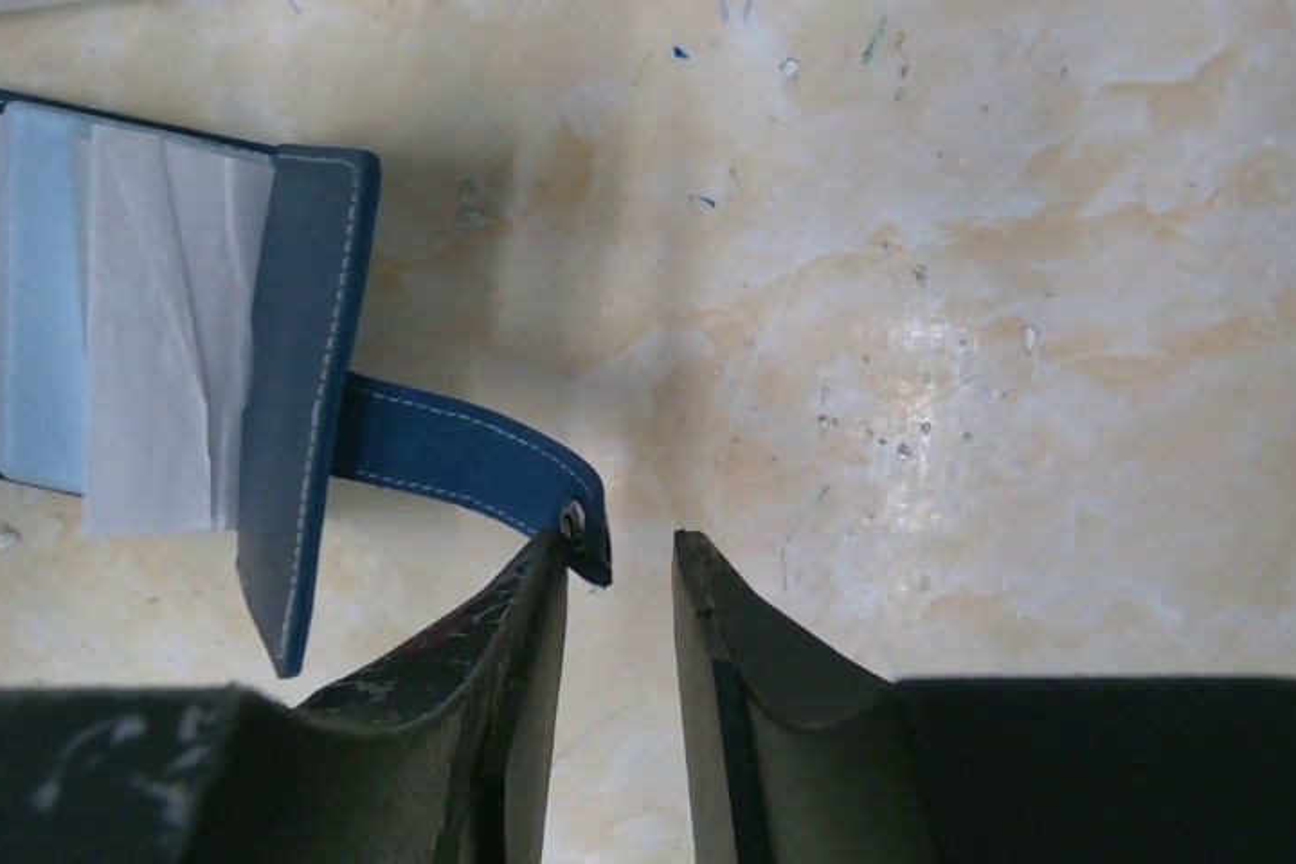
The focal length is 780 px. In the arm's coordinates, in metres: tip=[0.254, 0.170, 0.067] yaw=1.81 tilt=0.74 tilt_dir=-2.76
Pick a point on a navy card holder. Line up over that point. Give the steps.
Navy card holder: pixel (72, 409)
Spot straight below the gripper: (653, 488)
Gap right in the picture ~ -0.152 m
Gap up in the picture ~ 0.019 m
Picture right, in the arm's axes = (cos(yaw), sin(yaw)) = (cos(1.81), sin(1.81)) = (-0.237, 0.972)
Picture up, in the arm's axes = (-sin(yaw), cos(yaw)) = (-0.972, -0.237)
Move = gap right * picture right + gap up * picture up = -0.152 * (-0.237, 0.972) + 0.019 * (-0.972, -0.237) = (0.018, -0.152) m
New position = tip + move = (0.254, 0.170) + (0.018, -0.152) = (0.272, 0.018) m
Length of the move = sqrt(0.018**2 + (-0.152)**2) = 0.153 m
Already lined up (within 0.02 m)? 0.153 >= 0.02, so no
